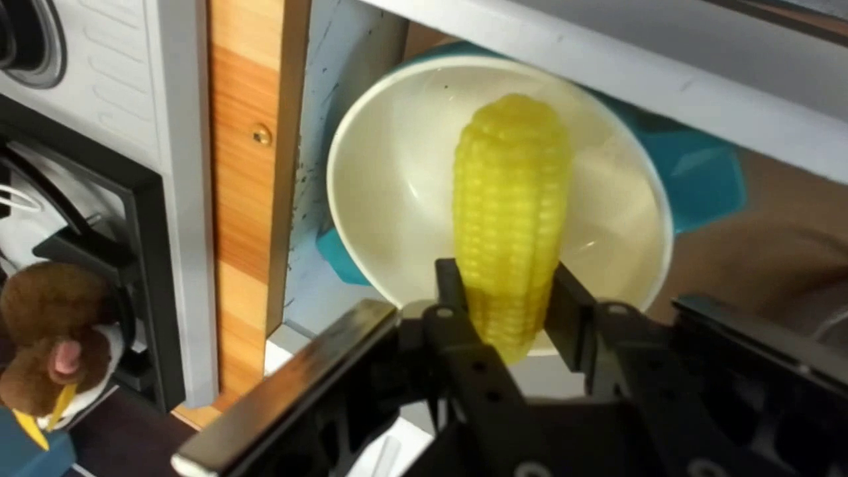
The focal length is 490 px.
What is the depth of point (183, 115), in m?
0.153
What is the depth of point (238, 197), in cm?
17.7
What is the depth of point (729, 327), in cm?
11.5
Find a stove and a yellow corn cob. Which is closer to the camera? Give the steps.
Stove: pixel (104, 128), depth ≈ 16.6 cm
Yellow corn cob: pixel (513, 151), depth ≈ 12.9 cm
Compare the depths: 12.9 < 16.6
Answer: yellow corn cob
